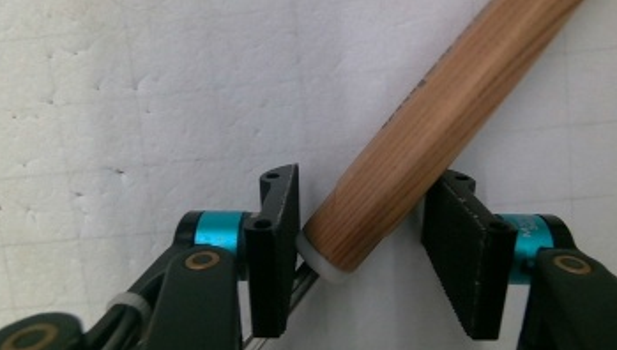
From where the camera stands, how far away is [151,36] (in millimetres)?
106

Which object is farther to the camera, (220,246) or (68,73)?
(68,73)

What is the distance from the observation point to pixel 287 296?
2.95 inches

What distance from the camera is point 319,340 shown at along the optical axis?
0.356ft

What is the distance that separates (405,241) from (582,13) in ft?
0.250

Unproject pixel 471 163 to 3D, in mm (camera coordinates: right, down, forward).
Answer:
(44, -3, 102)

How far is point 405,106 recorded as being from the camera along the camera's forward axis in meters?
0.084

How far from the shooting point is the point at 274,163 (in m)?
0.106

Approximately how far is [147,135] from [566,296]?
10.3cm

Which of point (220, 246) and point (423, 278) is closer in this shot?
point (220, 246)

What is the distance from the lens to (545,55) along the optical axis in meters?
0.099

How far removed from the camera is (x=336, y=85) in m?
0.103

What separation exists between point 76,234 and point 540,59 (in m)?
0.137

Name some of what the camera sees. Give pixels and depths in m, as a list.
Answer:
- whisk [434, 136]: 0.085 m

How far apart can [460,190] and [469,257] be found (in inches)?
0.57

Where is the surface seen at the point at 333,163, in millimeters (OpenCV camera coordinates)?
(7, -3, 105)

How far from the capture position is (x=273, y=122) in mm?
105
